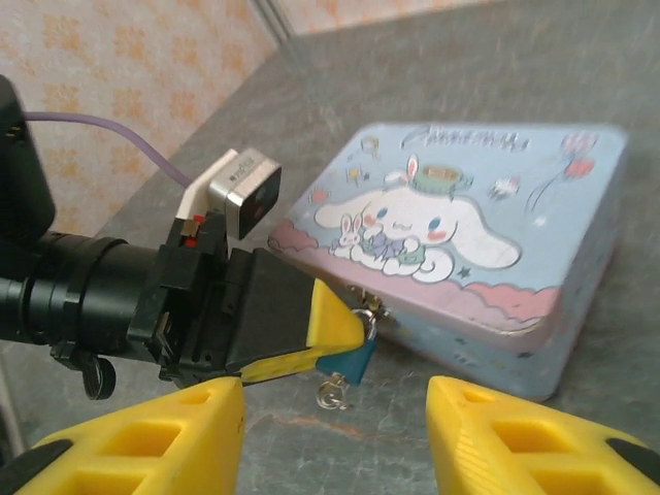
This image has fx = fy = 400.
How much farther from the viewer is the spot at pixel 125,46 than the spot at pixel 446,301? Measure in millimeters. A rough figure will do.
462 mm
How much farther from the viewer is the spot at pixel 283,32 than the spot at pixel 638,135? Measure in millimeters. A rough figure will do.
528 mm
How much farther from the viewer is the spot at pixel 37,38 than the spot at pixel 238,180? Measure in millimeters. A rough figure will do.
340 mm
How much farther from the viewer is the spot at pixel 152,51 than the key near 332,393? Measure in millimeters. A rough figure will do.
415 mm
